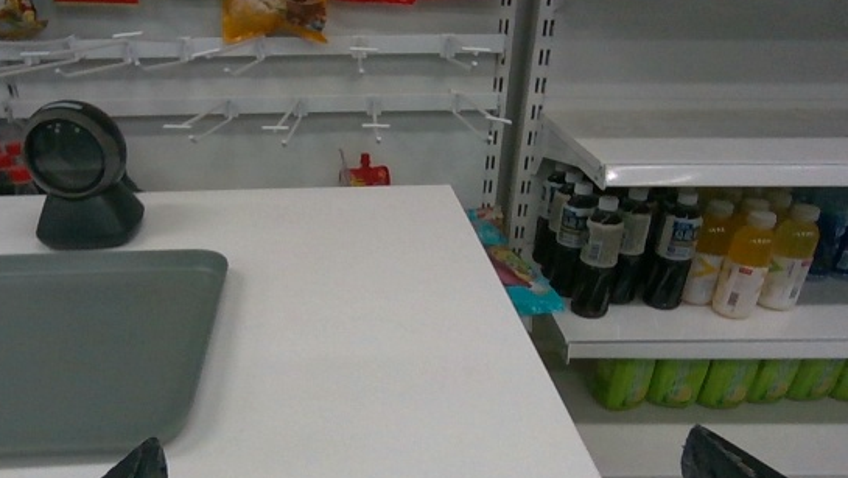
Q1. The tray at pixel (103, 390) is on the left or the right of the end effector?
A1. Left, no doubt.

Q2. depth of the tray at pixel (103, 390)
A2. 422 mm, roughly.

